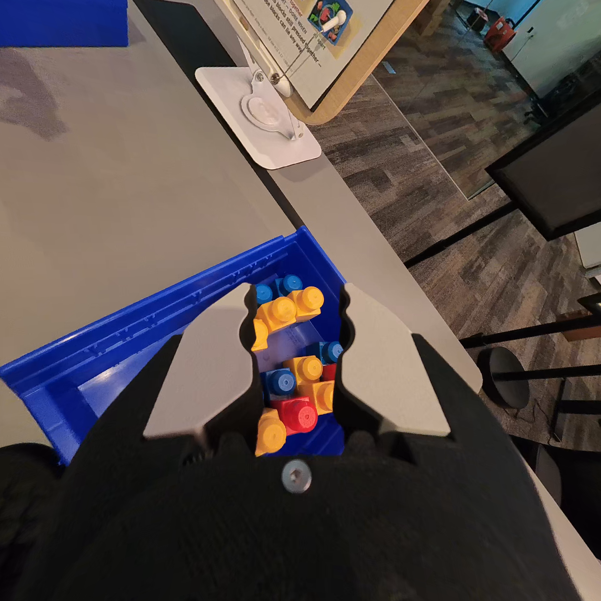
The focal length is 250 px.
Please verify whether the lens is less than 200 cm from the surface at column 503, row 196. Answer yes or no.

no

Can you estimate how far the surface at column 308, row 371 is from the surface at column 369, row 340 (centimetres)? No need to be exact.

about 21 cm

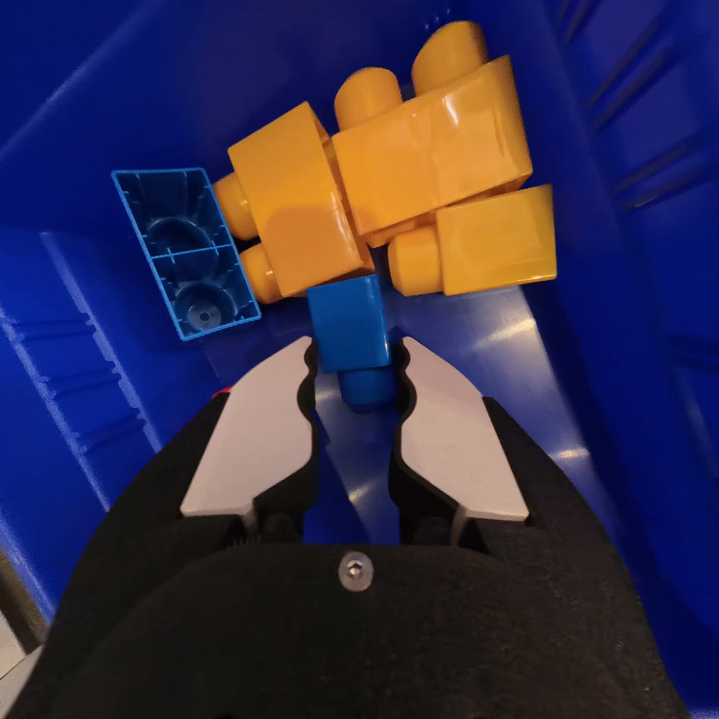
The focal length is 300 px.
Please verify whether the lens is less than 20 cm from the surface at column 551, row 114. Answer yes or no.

yes

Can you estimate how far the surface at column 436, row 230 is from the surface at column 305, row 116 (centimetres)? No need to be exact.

about 6 cm

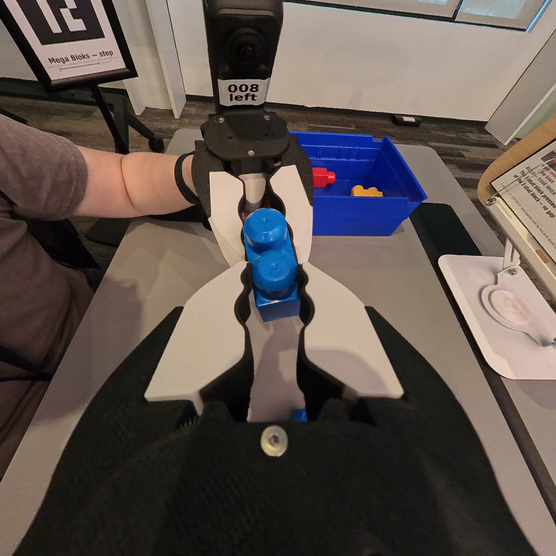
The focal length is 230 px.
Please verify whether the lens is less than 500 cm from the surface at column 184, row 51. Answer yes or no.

yes

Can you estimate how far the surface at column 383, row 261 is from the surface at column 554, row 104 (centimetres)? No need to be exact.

about 361 cm

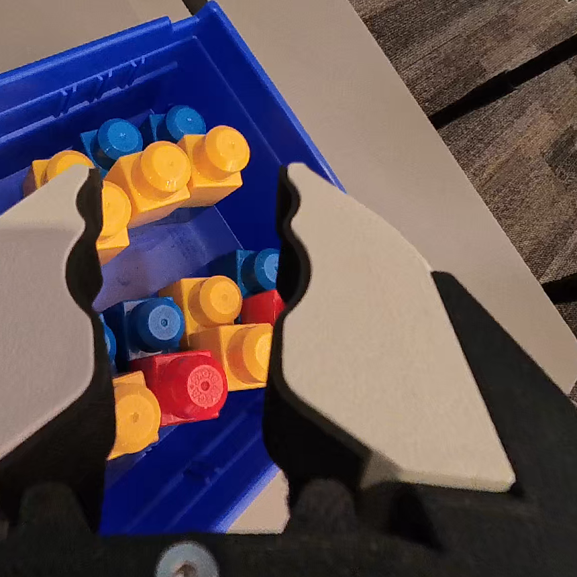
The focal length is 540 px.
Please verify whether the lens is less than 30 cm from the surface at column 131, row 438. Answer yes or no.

yes

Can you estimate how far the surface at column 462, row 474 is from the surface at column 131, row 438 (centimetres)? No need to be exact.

about 18 cm

